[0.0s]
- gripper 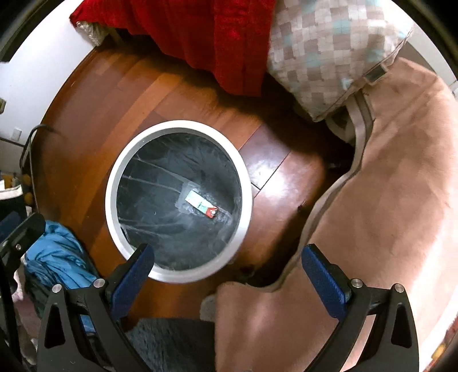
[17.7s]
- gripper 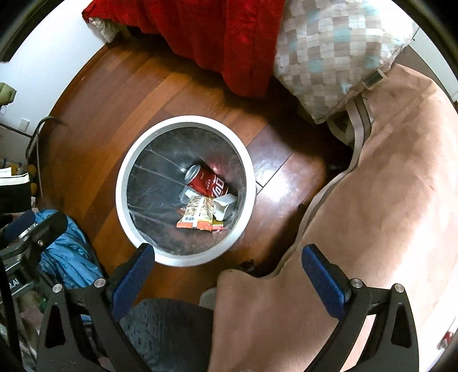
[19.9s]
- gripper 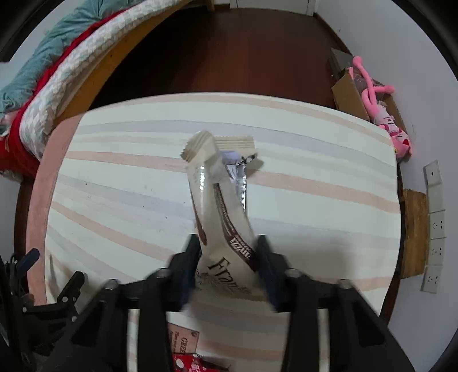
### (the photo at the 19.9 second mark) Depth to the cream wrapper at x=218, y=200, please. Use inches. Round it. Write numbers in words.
four inches

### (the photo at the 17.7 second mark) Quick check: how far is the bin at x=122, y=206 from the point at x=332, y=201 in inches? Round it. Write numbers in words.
thirteen inches

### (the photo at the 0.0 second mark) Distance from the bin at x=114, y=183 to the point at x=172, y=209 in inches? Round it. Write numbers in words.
eight inches

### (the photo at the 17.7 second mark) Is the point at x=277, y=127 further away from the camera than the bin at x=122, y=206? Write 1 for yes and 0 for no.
1

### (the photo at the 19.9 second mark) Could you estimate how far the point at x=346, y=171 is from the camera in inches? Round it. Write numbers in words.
five inches

